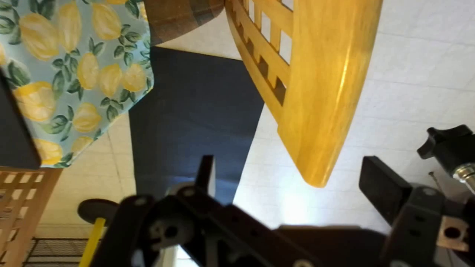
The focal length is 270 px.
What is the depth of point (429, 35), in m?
1.162
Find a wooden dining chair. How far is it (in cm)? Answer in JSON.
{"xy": [326, 81], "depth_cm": 24.1}
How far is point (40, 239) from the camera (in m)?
2.390
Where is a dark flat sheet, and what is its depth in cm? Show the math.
Position in the image: (196, 118)
Edge pixels: (129, 117), (253, 137)
Apparent size = √((253 - 129)² + (137 - 117)²) = 126 px
Physical size ≈ 69.8 cm
Depth = focal length × physical size / apparent size = 270 × 69.8 / 126 = 149.6 cm
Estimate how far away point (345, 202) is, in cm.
203.1
